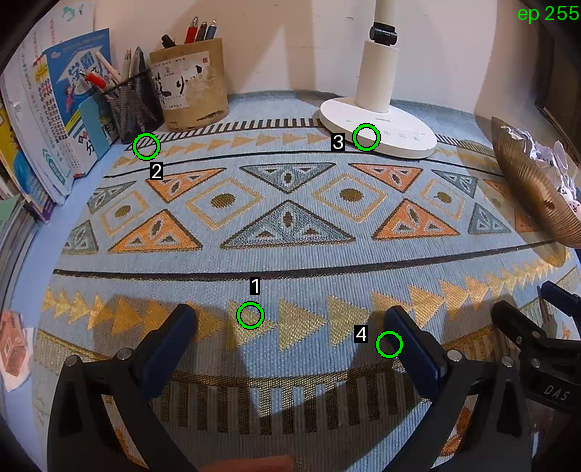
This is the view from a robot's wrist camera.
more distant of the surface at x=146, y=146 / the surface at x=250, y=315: surface at x=146, y=146
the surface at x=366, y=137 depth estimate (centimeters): 19.9
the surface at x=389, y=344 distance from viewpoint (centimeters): 10.2
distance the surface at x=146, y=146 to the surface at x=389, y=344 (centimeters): 32.9
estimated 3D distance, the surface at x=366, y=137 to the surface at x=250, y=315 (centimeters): 19.6
